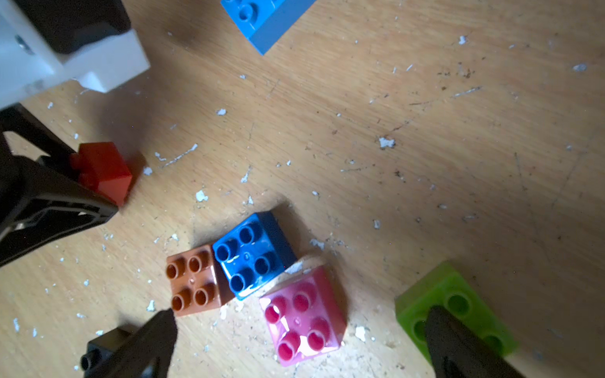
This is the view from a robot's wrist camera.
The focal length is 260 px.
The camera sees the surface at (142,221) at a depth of 18.2 cm.
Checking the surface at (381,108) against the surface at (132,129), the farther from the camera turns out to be the surface at (132,129).
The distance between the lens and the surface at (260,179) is 15.6 cm.
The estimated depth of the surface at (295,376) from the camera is 14.7 cm.
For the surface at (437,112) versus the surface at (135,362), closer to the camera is the surface at (135,362).
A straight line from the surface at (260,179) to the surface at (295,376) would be 10.2 cm long.
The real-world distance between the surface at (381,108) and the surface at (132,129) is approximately 17.5 cm.
